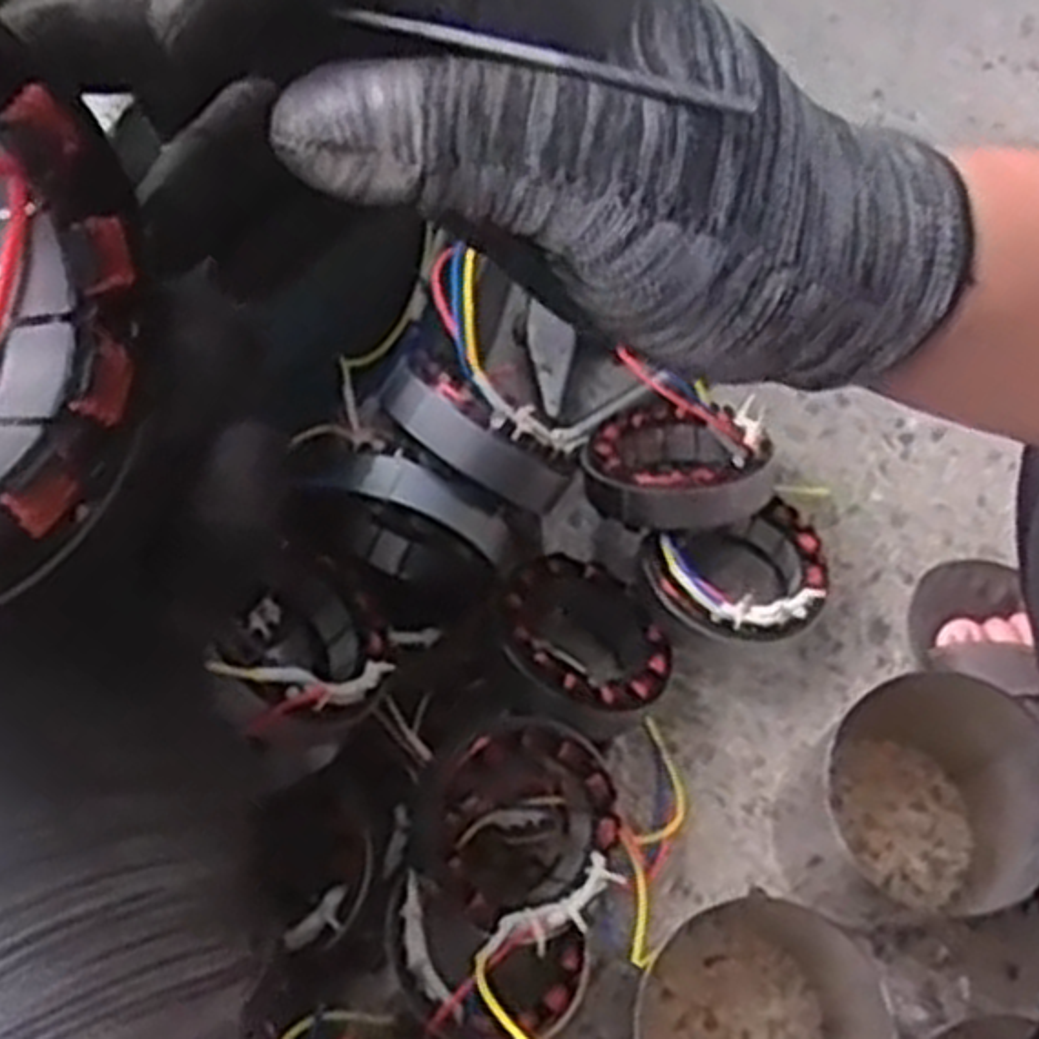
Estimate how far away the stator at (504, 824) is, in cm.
77.5
